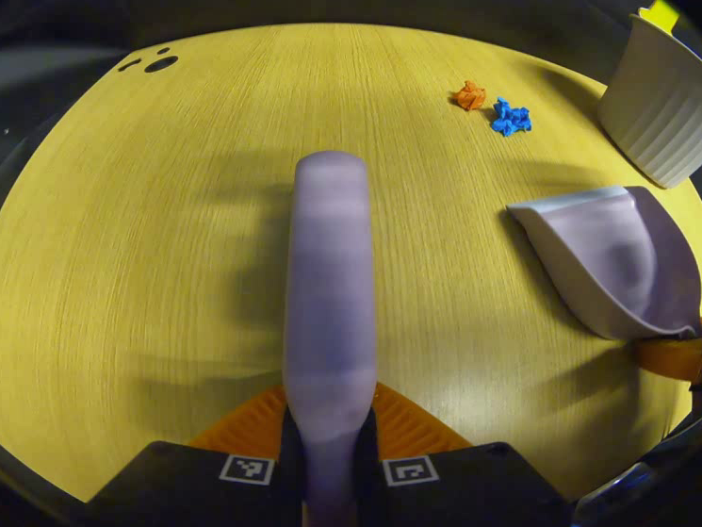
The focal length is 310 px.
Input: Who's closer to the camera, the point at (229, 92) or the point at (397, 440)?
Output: Of the point at (229, 92) and the point at (397, 440), the one in front from the camera's view is the point at (397, 440).
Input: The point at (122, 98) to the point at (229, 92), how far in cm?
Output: The point at (122, 98) and the point at (229, 92) are 19.3cm apart.
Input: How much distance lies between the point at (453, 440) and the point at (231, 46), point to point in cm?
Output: Measured in 3D, the distance from the point at (453, 440) to the point at (231, 46) is 55.9cm.
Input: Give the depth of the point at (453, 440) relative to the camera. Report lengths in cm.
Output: In camera coordinates, the point at (453, 440) has a depth of 8.7cm.
